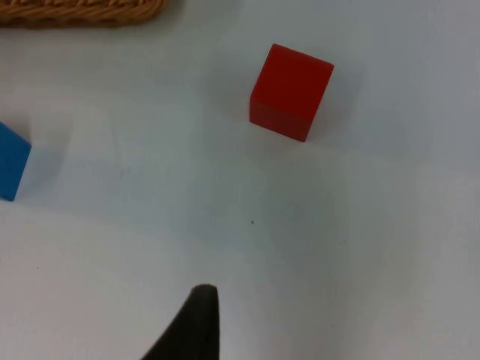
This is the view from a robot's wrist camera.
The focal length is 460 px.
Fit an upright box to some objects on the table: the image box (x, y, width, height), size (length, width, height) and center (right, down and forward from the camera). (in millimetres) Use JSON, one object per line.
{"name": "red cube", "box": [250, 44, 84, 98], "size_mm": [49, 47, 48], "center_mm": [38, -63, 354]}

